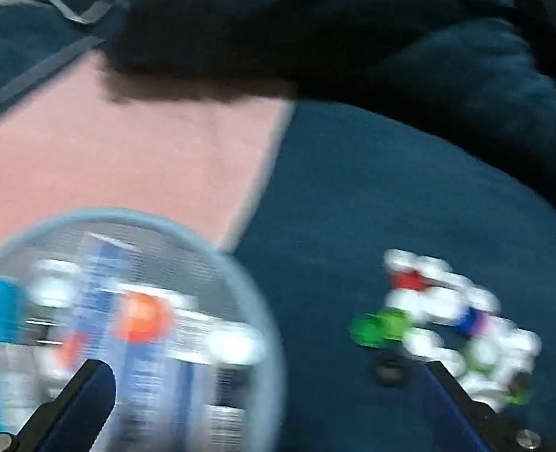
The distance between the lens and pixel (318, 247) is 382 mm.
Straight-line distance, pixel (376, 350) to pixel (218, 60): 423 mm.
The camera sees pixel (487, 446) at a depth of 61 mm.
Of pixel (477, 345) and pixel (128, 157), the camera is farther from pixel (128, 157).
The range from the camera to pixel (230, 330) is 224 mm.
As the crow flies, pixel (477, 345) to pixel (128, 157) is 449 mm.
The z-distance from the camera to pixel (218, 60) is 479 mm.
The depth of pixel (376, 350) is 306 mm.
